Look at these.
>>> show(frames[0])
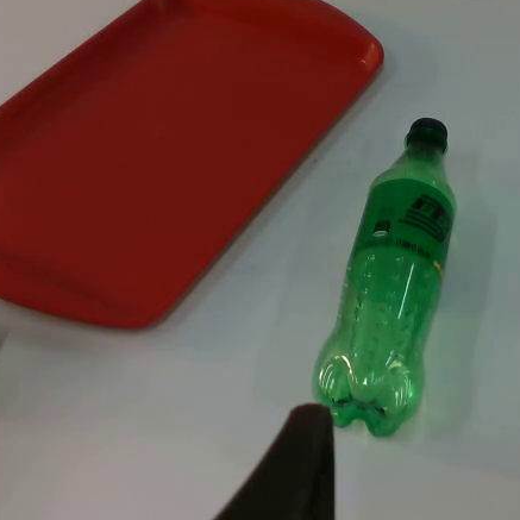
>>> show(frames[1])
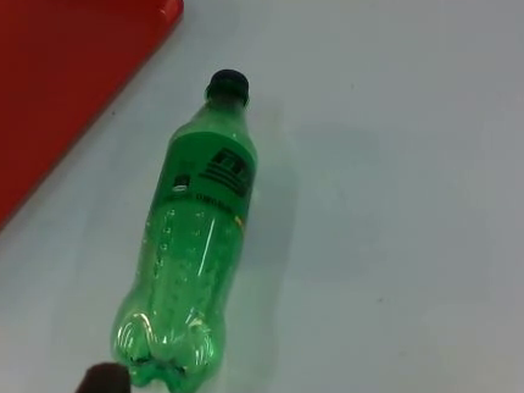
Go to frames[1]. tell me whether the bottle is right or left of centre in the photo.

left

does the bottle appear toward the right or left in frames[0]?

right

